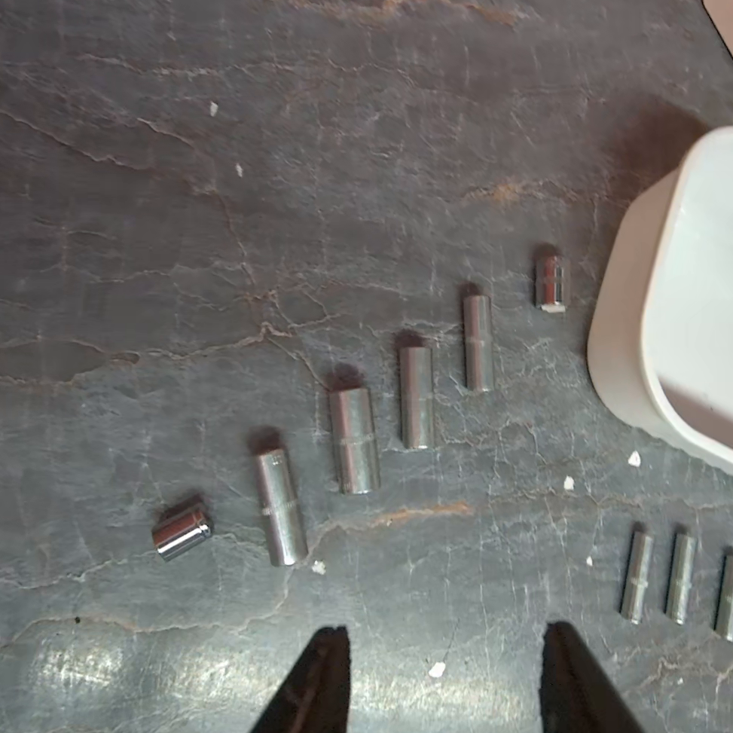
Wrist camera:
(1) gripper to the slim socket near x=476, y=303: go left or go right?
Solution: right
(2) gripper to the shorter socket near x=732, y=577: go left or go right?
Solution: right
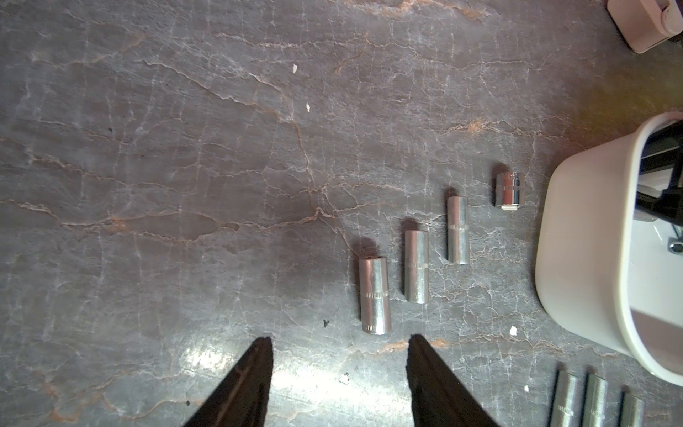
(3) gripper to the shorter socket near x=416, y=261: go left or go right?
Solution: right
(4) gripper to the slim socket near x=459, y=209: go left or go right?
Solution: right
